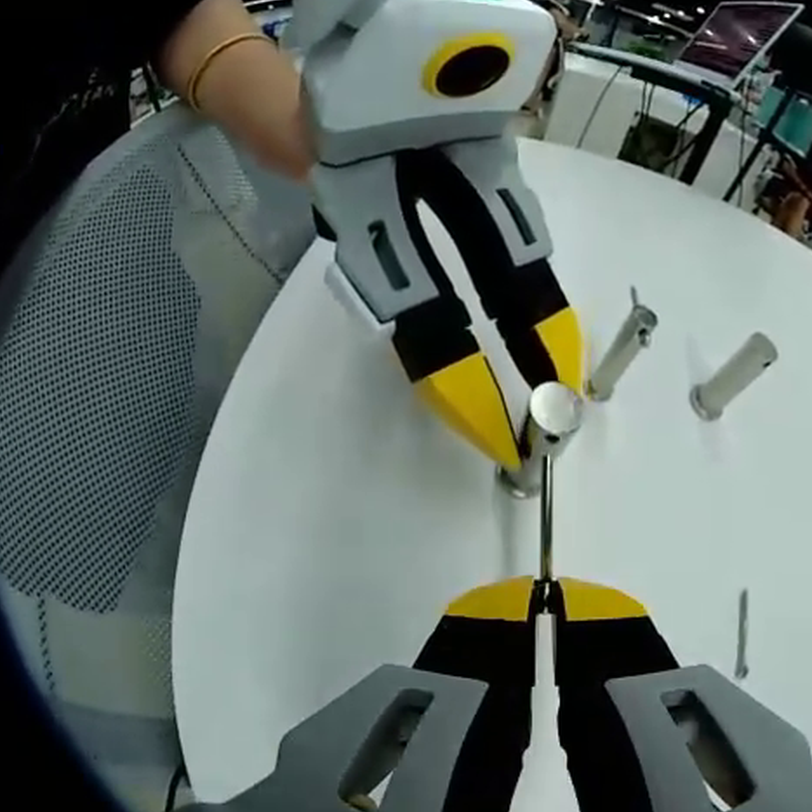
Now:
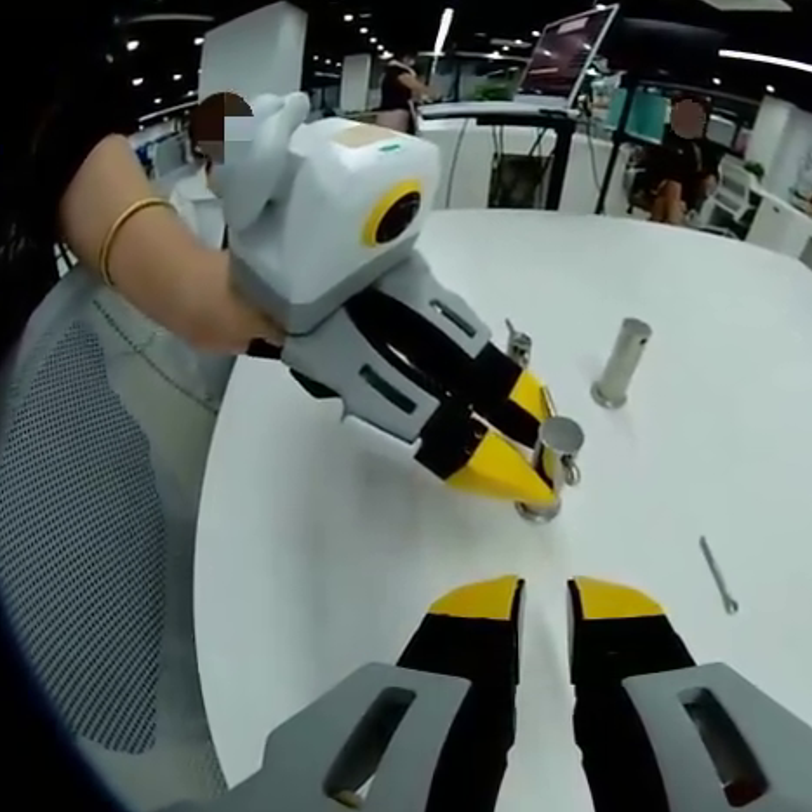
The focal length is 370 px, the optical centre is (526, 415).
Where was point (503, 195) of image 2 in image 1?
[638, 158]
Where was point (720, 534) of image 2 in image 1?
[761, 593]
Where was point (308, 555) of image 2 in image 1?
[332, 480]
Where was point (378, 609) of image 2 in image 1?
[390, 563]
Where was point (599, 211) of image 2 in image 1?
[728, 202]
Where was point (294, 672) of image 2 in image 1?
[279, 600]
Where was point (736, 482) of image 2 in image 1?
[794, 542]
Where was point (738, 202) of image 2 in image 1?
out of view
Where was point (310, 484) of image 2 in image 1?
[357, 401]
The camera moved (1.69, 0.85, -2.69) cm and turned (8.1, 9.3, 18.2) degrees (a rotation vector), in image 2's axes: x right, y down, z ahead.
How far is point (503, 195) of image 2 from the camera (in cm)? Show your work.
Same point in image 1: (638, 158)
Lens distortion: too large to triangulate
Estimated depth ≈ 187.4 cm
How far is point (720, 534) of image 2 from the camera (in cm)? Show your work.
Same point in image 1: (761, 593)
Lens distortion: too large to triangulate
Estimated depth ≈ 20.1 cm
